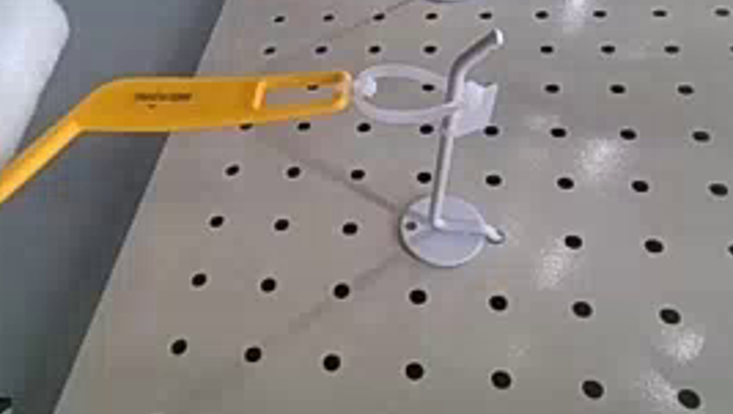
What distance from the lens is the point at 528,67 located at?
0.987 ft

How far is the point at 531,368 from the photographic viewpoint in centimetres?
21.0

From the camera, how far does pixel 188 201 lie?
10.25 inches

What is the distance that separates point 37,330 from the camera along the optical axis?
0.262 meters

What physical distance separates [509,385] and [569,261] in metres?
0.056

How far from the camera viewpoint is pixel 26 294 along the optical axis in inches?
10.82

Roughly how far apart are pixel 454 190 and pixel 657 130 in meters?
0.095

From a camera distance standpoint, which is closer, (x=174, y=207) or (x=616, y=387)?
(x=616, y=387)

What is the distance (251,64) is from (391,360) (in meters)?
0.182

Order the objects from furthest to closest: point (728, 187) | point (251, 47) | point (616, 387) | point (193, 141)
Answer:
point (251, 47) → point (193, 141) → point (728, 187) → point (616, 387)

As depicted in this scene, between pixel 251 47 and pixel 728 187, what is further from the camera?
pixel 251 47

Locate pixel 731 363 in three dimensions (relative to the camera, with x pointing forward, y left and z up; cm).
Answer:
(21.0, -11.9, -5.1)

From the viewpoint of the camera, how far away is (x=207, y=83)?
195mm

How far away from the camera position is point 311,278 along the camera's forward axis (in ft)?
0.768

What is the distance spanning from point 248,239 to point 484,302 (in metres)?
0.097

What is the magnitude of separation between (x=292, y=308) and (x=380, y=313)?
3.3 cm

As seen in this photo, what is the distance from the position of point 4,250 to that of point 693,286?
1.022 feet

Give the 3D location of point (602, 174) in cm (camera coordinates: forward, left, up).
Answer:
(25.9, -9.7, 1.4)

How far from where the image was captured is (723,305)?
22.2 cm

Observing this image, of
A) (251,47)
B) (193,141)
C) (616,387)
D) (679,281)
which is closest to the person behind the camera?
(616,387)

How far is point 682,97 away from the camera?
0.284 m

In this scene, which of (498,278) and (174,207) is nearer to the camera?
(498,278)

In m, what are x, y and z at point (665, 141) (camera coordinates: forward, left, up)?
(0.268, -0.127, 0.029)
